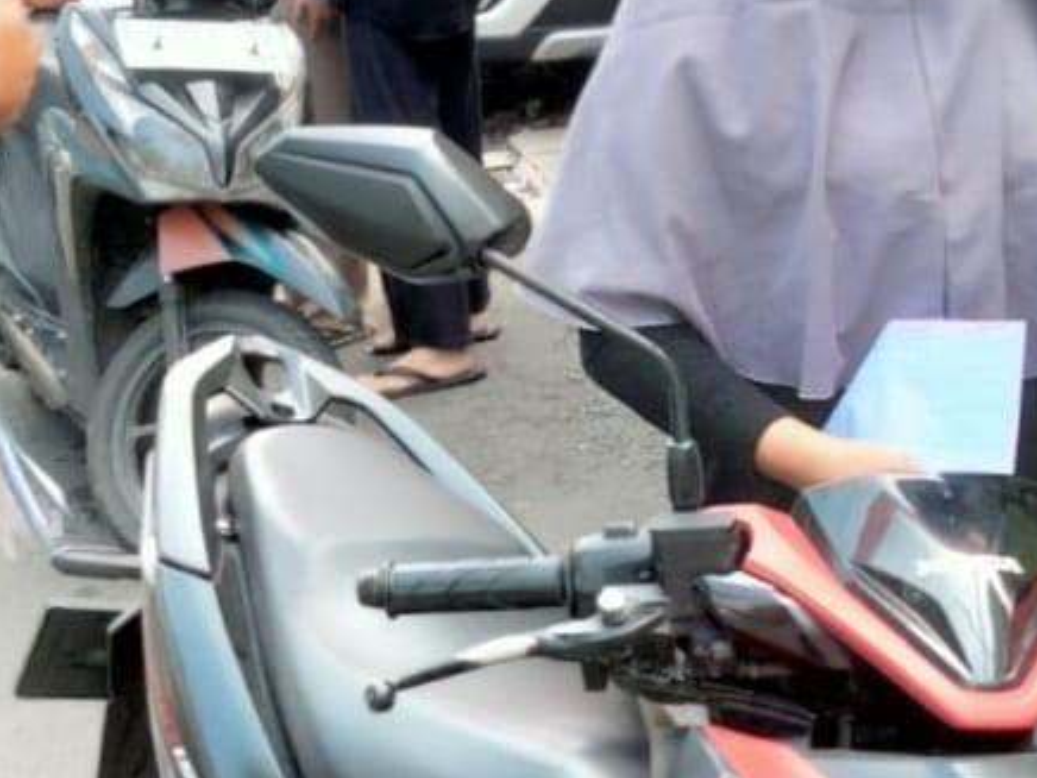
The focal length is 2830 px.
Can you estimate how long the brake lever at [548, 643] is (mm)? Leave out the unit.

151

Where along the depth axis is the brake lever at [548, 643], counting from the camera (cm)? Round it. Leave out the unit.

134

